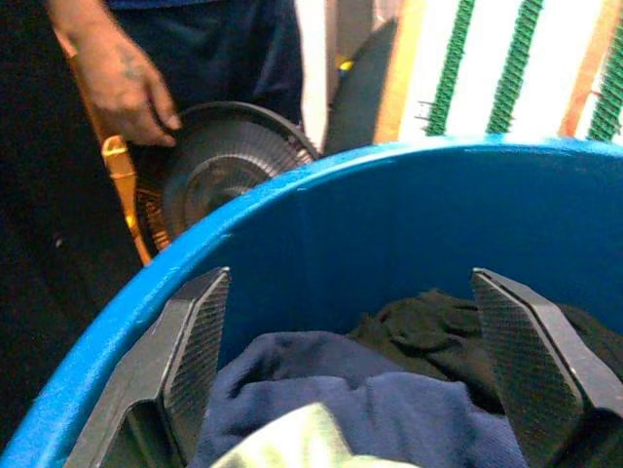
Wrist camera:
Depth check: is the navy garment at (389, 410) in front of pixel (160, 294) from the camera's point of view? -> Nope
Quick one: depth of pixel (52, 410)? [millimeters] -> 97 mm
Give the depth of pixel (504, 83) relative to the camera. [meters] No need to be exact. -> 0.27 m
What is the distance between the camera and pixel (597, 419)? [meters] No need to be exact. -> 0.07 m
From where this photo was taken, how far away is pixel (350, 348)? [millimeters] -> 202 mm
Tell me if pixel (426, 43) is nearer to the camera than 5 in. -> Nope
